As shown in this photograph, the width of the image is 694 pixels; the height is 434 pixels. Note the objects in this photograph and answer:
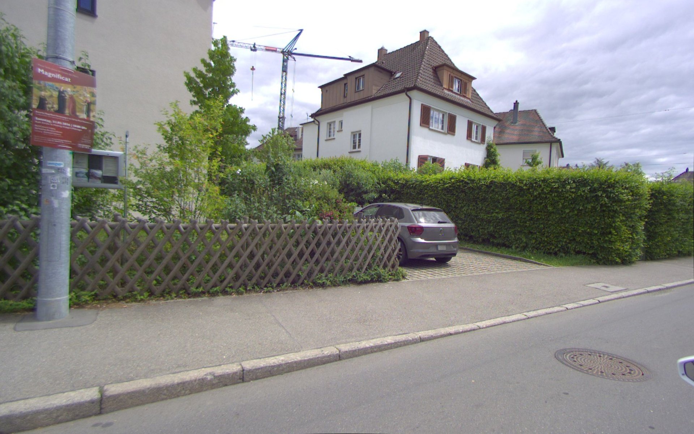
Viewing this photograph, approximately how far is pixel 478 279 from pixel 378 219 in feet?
8.07

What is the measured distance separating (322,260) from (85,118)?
13.1 ft

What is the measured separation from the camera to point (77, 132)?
3.97m

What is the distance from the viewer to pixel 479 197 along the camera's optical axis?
12535mm

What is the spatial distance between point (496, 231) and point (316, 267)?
832cm

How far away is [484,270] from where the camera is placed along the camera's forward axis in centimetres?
816

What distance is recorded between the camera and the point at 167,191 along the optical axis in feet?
17.6

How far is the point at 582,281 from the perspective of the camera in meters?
7.83

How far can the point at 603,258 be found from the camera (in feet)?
35.1

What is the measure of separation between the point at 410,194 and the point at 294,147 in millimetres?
34725

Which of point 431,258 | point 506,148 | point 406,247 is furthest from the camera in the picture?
point 506,148

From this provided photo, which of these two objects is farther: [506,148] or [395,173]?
[506,148]

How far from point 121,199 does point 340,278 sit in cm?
373

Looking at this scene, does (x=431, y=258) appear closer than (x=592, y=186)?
Yes

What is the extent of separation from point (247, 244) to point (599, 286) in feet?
23.3

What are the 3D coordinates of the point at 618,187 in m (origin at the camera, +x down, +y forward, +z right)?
(-0.90, 10.21, 7.72)

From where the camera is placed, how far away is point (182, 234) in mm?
4816

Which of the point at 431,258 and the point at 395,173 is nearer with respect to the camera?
the point at 431,258

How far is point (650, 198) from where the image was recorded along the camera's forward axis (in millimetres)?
12178

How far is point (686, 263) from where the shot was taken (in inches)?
448

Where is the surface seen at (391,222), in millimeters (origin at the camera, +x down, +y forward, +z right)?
(55, 6838, 805)

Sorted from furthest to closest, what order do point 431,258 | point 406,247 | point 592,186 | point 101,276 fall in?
point 592,186
point 431,258
point 406,247
point 101,276

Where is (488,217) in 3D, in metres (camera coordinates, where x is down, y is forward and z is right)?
(-0.06, 12.38, 4.84)
